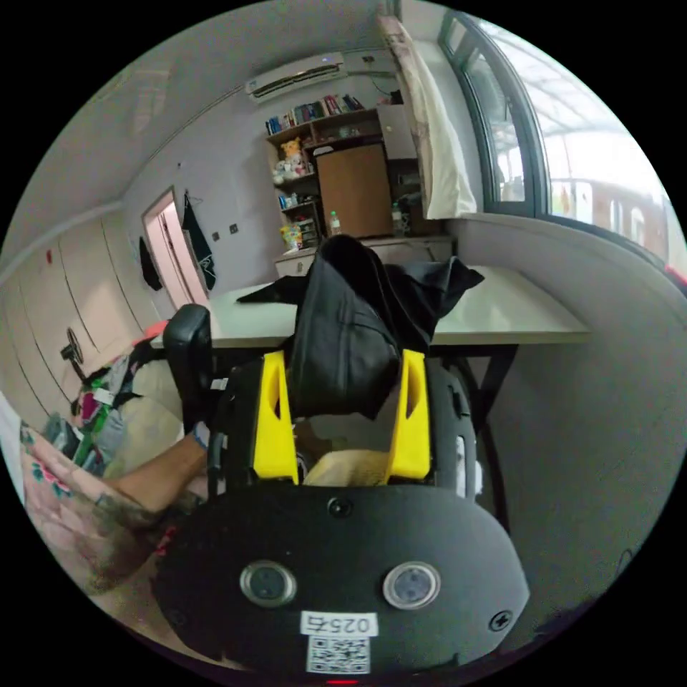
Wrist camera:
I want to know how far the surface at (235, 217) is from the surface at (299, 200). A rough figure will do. 0.9 metres
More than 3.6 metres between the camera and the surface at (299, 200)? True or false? false
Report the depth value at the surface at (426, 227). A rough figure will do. 1.3 metres
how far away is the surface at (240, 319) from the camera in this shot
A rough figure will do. 0.5 metres
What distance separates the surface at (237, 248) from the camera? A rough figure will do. 2.0 metres
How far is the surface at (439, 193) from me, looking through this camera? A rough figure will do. 0.9 metres
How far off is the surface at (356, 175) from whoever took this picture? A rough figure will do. 1.2 metres
